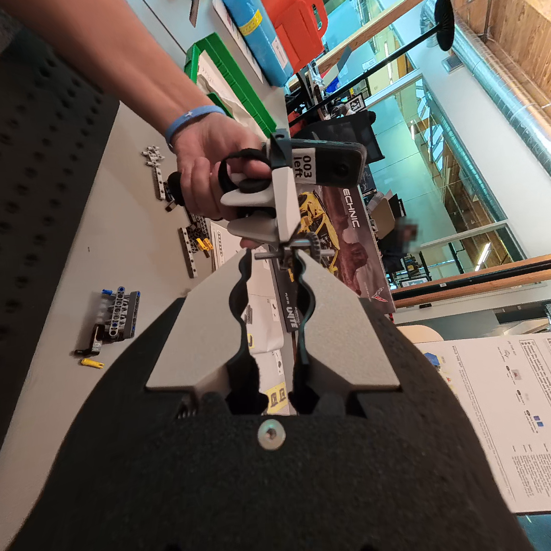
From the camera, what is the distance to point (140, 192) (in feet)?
1.127

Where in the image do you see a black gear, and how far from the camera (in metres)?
(313,244), 0.147 metres

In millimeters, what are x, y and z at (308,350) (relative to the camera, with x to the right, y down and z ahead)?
(10, 24, 72)

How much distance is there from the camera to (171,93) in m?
0.246

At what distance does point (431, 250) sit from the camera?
401.6 centimetres

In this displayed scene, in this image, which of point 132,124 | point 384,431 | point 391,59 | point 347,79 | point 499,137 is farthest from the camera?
point 347,79

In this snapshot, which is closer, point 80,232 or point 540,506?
point 80,232

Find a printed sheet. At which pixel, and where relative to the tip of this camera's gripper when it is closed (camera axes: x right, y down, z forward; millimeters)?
[492,417], offset (415, 287, 290)

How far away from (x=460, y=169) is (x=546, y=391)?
16.090 feet

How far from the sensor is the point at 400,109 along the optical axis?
4901 millimetres

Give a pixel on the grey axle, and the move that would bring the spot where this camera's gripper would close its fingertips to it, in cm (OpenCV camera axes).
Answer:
(265, 256), offset (-0.6, 0.3, -0.2)

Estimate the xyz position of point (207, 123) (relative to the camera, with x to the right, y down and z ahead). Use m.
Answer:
(-0.070, -0.157, 0.238)

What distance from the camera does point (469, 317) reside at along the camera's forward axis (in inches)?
125.48

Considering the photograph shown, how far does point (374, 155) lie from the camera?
4.703 ft

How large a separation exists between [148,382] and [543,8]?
5.063 meters

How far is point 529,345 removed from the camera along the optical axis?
1.599 feet

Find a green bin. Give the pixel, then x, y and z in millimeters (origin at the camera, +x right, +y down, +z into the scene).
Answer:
[232,74], at (-103, -484, 557)

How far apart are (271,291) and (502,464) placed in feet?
1.760

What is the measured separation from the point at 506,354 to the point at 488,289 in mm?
2230

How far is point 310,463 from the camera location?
4.5cm

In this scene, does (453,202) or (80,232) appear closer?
(80,232)
